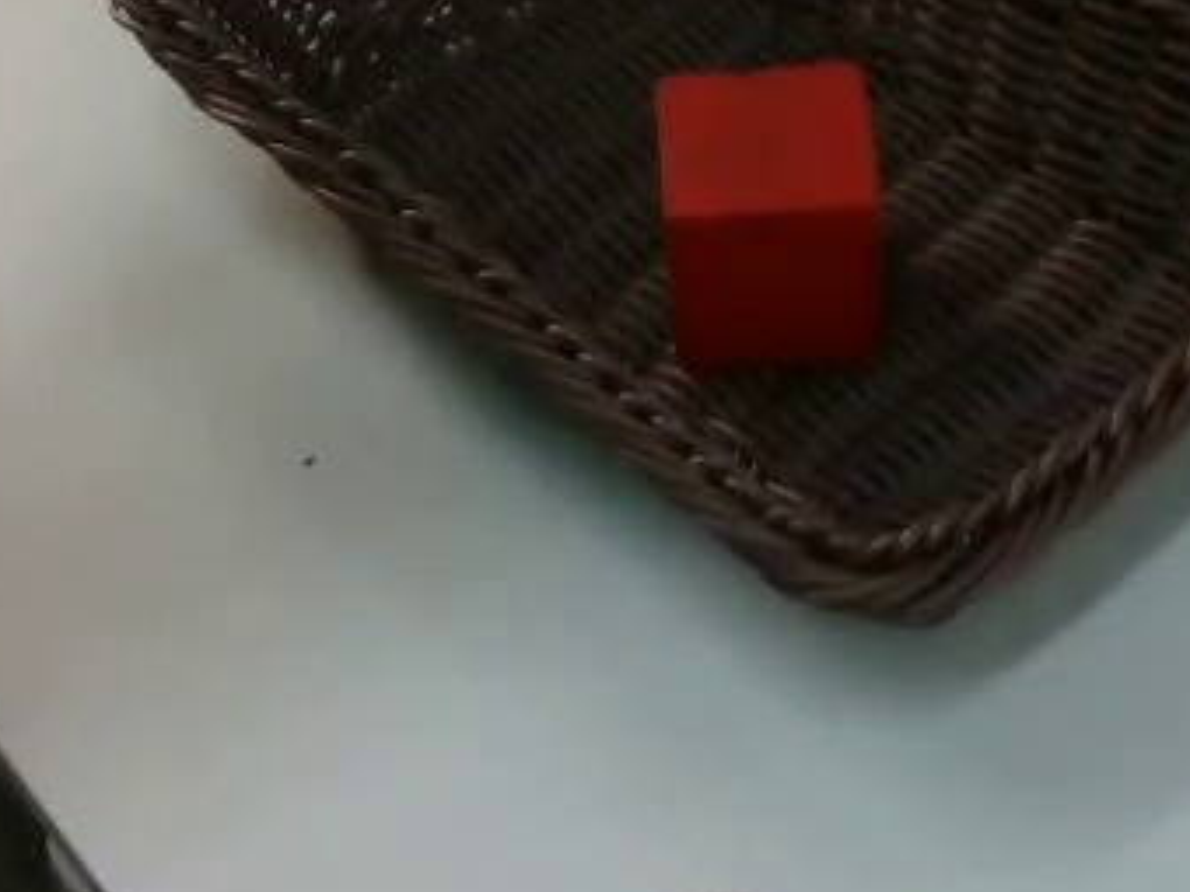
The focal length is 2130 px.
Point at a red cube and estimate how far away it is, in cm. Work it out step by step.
Position in the image: (771, 211)
Opposite edges: (763, 71), (782, 361)
Size in pixels = √((782 − 763)² + (361 − 71)²) = 291 px
True size ≈ 6.8 cm
Depth = focal length × true size / size in pixels = 2130 × 6.8 / 291 = 49.8 cm
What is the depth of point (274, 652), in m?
0.472
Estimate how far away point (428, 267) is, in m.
0.473
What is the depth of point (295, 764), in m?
0.453
